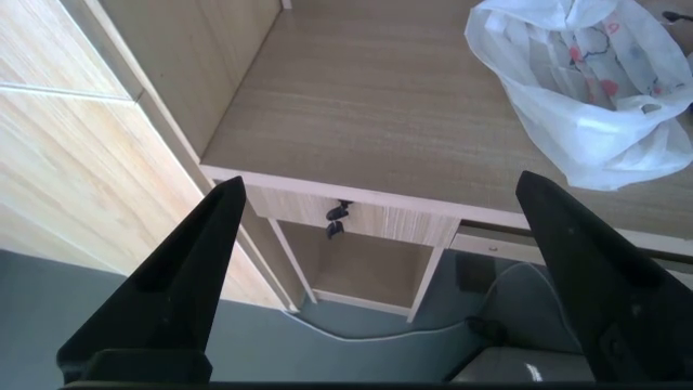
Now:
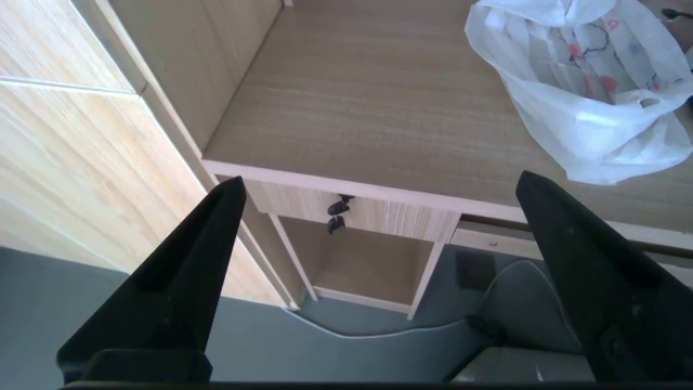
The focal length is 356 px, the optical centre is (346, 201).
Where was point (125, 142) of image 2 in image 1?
[121, 147]
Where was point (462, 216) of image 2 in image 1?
[462, 221]
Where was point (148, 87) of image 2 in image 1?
[145, 93]
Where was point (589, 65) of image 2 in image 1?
[590, 69]
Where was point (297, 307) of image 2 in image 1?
[296, 309]
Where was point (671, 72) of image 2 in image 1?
[673, 76]
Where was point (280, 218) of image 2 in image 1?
[280, 222]
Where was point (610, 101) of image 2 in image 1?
[611, 106]
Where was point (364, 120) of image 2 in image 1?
[363, 125]
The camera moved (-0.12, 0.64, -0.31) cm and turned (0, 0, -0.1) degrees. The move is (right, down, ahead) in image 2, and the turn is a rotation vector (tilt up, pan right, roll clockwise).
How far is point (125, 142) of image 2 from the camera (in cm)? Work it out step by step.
In image 1: (121, 147)
Lens distortion: small
With the camera's turn undone = (121, 147) rotated by (0, 0, 0.1) degrees = (121, 147)
Disparity in y = 147 − 142 = 5 px, too small to triangulate
Depth by eye ≈ 37.5 cm
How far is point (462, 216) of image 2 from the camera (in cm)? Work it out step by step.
In image 1: (462, 221)
Lens distortion: small
With the camera's turn undone = (462, 221) rotated by (0, 0, 0.1) degrees = (462, 221)
Disparity in y = 221 − 216 = 5 px, too small to triangulate
Depth by eye ≈ 43.6 cm
